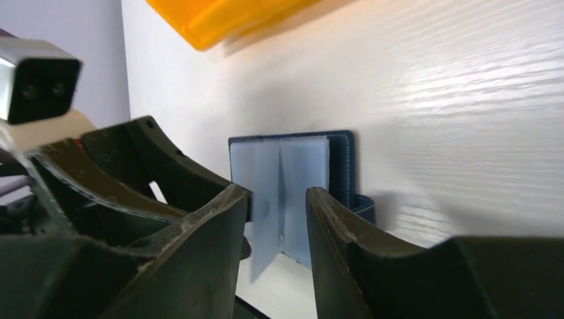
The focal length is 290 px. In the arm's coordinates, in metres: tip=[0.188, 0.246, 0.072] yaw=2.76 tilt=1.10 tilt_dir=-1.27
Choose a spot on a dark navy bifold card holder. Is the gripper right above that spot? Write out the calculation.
Dark navy bifold card holder: pixel (359, 203)
Going straight down, the gripper lands at: (348, 180)
Offset right in the image ≈ 0.007 m
Offset up in the image ≈ -0.014 m
Image right, in the arm's axes = (cos(yaw), sin(yaw)) = (cos(2.76), sin(2.76)) = (-0.928, 0.372)
Image up, in the arm's axes = (-sin(yaw), cos(yaw)) = (-0.372, -0.928)
Move = offset right × image right + offset up × image up = 0.007 × (-0.928, 0.372) + (-0.014) × (-0.372, -0.928) = (-0.001, 0.016) m
Target = tip + move = (0.188, 0.246) + (-0.001, 0.016) = (0.187, 0.262) m
Length of the move = √((-0.001)² + 0.016²) = 0.016 m
Lined up (within 0.02 m)? 0.016 < 0.02, so yes
